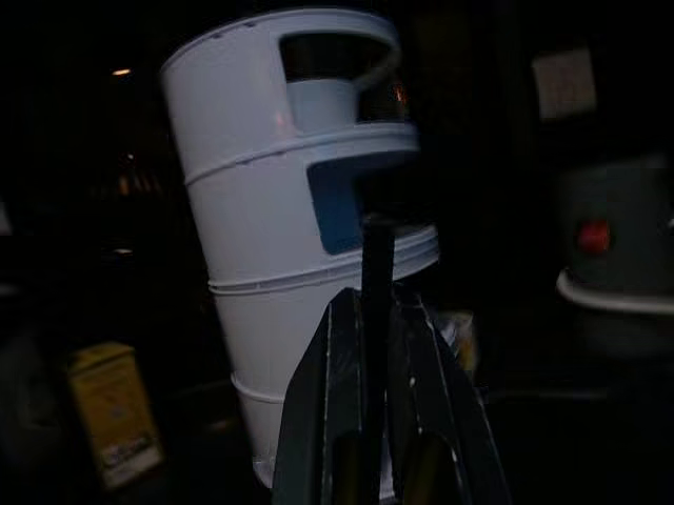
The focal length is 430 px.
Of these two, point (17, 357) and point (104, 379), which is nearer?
point (17, 357)

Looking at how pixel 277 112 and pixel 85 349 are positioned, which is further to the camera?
pixel 85 349

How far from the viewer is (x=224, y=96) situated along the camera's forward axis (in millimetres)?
330

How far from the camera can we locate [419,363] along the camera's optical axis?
0.077 metres

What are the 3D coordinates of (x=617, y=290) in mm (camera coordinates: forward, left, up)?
(502, -328, -50)

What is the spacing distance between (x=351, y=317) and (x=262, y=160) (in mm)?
262

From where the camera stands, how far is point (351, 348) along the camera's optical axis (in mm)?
80

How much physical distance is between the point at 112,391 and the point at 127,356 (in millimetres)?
40

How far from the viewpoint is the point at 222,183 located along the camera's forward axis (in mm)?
348

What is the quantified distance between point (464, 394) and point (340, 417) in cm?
2.2

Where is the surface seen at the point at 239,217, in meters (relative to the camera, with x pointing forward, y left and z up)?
(0.347, 0.082, 0.025)

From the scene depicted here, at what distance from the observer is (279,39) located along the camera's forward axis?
32.2 centimetres

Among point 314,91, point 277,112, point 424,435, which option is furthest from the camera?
point 314,91

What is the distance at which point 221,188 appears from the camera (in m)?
0.349

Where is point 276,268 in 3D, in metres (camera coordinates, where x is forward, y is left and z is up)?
(0.343, 0.051, -0.016)

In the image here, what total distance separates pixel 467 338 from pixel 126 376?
396 millimetres

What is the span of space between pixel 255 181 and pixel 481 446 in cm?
29.4

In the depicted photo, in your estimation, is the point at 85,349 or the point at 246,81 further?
the point at 85,349

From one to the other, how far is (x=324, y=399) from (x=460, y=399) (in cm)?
2.3

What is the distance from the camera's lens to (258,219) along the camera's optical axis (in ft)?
1.115

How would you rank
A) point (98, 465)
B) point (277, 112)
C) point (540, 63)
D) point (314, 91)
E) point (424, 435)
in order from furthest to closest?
point (540, 63) > point (98, 465) > point (314, 91) > point (277, 112) > point (424, 435)

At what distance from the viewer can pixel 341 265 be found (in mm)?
339

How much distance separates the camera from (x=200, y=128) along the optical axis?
34.6cm
